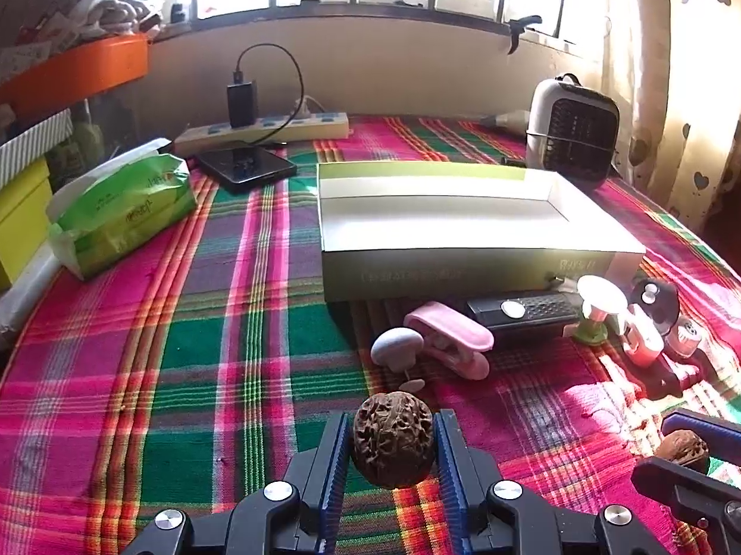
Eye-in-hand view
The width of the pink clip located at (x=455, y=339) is 2.6 cm.
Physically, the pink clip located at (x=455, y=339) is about 4.6 cm in length.
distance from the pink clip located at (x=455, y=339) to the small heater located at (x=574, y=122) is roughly 35.1 cm
